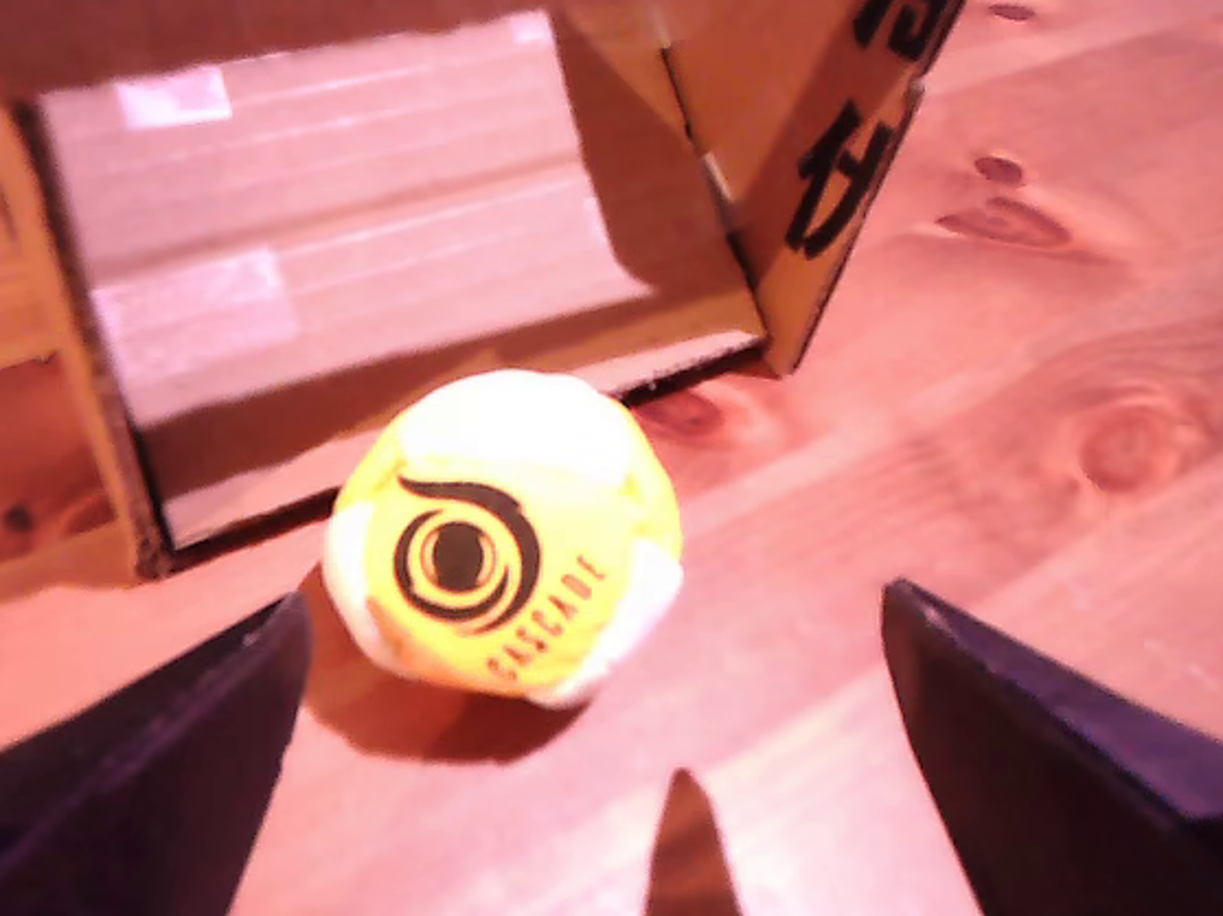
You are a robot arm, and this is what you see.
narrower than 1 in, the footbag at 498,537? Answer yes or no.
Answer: No
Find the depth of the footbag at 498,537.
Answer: Depth: 14.1 cm.
